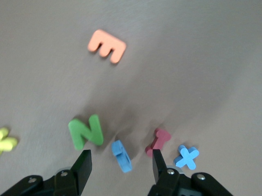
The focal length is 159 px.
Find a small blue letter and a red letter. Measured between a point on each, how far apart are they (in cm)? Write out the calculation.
Small blue letter: at (122, 155), depth ≈ 16.4 cm
Red letter: at (158, 141), depth ≈ 16.7 cm
Gap across the image ≈ 4.1 cm
Depth gap = 16.7 − 16.4 = 0.3 cm
Total distance = √(gap across the image² + depth gap²) = √(4.1² + 0.3²) = 4.1 cm
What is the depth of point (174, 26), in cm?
15.7
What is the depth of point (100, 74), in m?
0.157
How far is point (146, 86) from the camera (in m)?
0.164
